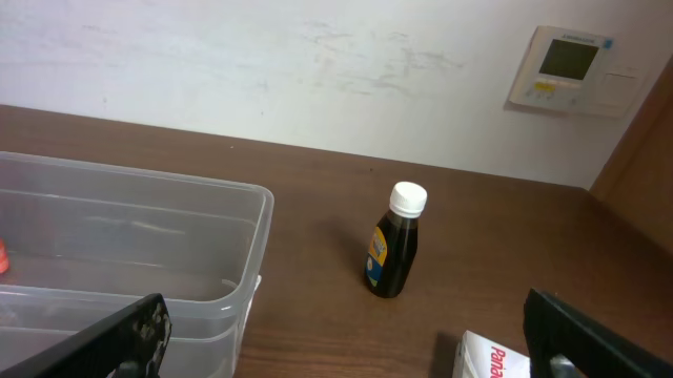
from the fingertips, is the dark bottle under 500 mm away
(Y/N) Y
Is it a move to the right to line the TCP up with the white cap? (Y/N) Y
What's the depth of the white cap in this frame in millimetres? Just the number. 294
How far into the scene is the container @ [118, 234], counting from the camera in millimetres? Just the number. 296
